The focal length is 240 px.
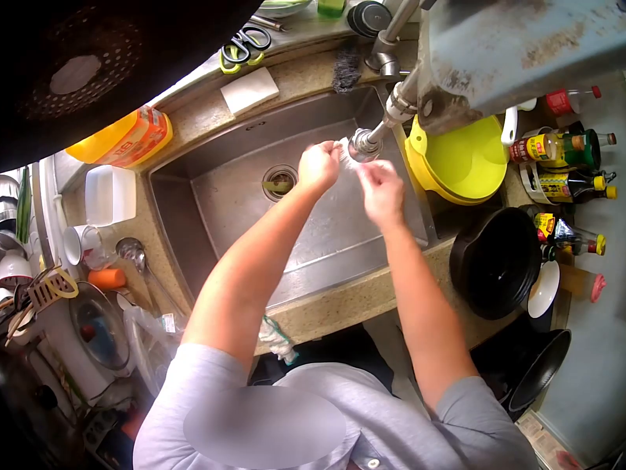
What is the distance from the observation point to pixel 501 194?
0.481 meters

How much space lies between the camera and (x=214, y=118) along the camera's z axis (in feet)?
1.385

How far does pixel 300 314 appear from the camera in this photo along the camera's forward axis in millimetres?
488

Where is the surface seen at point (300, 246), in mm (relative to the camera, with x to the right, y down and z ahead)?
(-37, 32, 713)

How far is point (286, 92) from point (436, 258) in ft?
1.569

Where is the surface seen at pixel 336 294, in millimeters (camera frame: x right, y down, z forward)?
(48, 123, 484)

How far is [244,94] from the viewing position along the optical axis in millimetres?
396

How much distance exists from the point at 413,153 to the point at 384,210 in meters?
0.157

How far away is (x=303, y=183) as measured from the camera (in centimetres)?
40.7

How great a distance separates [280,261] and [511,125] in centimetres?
49.8

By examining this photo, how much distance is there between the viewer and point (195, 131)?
16.87 inches

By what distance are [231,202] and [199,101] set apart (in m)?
0.316

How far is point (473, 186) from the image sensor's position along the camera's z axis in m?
0.456

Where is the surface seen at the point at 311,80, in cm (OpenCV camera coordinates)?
(-0.8, -31.6, 42.1)

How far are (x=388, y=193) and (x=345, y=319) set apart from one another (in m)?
0.281

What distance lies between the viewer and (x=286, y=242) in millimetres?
359

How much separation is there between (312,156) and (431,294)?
31.8cm

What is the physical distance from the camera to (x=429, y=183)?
43.5 centimetres
